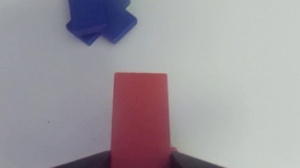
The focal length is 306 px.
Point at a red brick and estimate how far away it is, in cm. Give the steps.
Pixel: (139, 112)
Opposite edges: (112, 126), (168, 126)
Span in the image = 168 − 112 = 56 px
True span ≈ 2.4 cm
Distance from the camera = focal length × true span ÷ span in the image = 306 × 2.4 ÷ 56 = 13.1 cm
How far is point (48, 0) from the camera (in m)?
0.206
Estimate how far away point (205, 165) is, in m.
0.100
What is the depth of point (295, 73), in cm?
18.6
